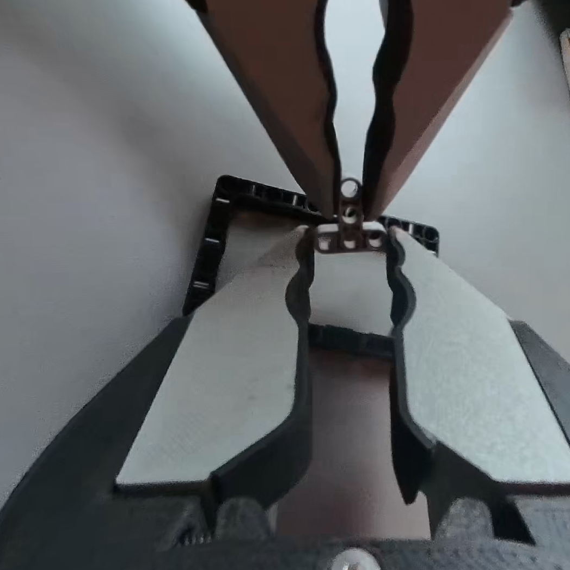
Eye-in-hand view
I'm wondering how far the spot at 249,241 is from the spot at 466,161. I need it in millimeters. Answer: 108 millimeters
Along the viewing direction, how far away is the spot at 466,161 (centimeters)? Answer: 19.1 centimeters
